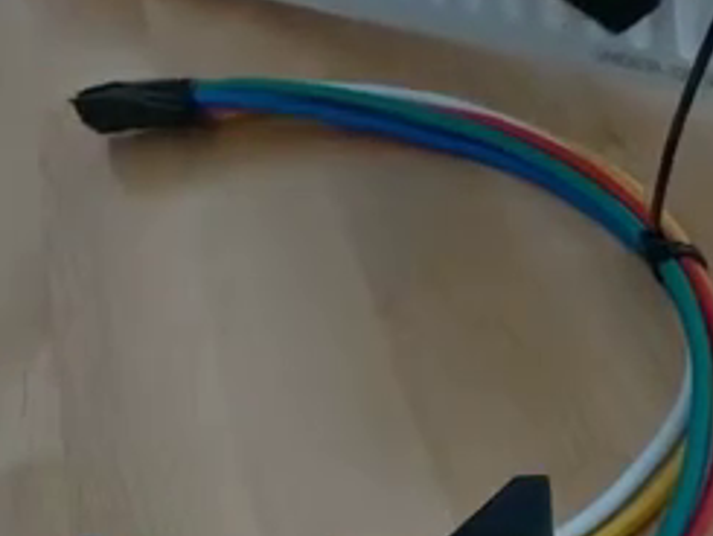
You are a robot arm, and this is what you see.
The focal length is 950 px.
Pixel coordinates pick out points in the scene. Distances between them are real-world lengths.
The spot at pixel 88,80 and the spot at pixel 240,490 are 19.4 cm apart.
The spot at pixel 455,426 sits 23.4 cm from the camera.
The direct distance between the spot at pixel 254,525 and the spot at pixel 688,418 works out to 10.7 cm.
The spot at pixel 647,403 and the spot at pixel 88,80 differ in depth, and the closer of them is the spot at pixel 647,403.
Of the two, the spot at pixel 240,490 and the spot at pixel 100,170, the one nearest the camera is the spot at pixel 240,490.
The estimated distance from the spot at pixel 100,170 to the spot at pixel 455,426 is 16.3 cm.
